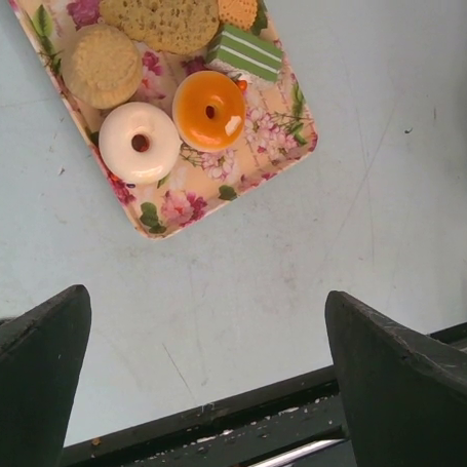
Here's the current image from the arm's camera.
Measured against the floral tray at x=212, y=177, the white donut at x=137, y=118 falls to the left in the image.
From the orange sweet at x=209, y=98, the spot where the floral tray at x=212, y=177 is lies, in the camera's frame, 0.3 cm right, 6.3 cm down and 4.2 cm forward.
